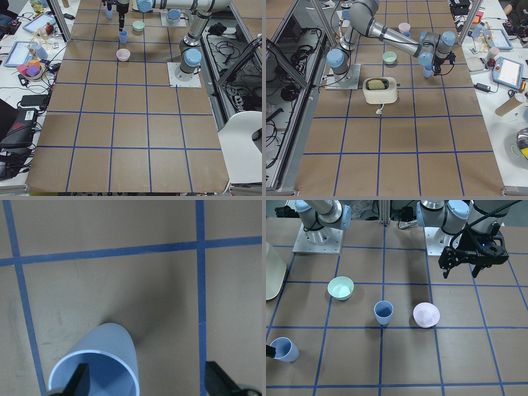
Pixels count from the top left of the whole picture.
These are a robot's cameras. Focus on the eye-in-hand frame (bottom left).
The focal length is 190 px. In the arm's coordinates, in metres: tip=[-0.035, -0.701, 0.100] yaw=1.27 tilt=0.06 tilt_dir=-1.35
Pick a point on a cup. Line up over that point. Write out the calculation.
Cup: pixel (96, 363)
Spot straight below the gripper: (144, 330)
Offset right in the picture ≈ -0.061 m
Offset up in the picture ≈ -0.034 m
Picture right, in the arm's axes = (cos(yaw), sin(yaw)) = (cos(1.27), sin(1.27)) = (0.296, 0.955)
Picture up, in the arm's axes = (-sin(yaw), cos(yaw)) = (-0.955, 0.296)
Move = offset right × picture right + offset up × picture up = -0.061 × (0.296, 0.955) + (-0.034) × (-0.955, 0.296) = (0.014, -0.068) m
Goal = tip + move = (-0.035, -0.701) + (0.014, -0.068) = (-0.021, -0.769) m
Distance to move = √(0.014² + (-0.068)²) = 0.069 m
Lined up to begin with (within 0.02 m)? 0.069 ≥ 0.02, so no
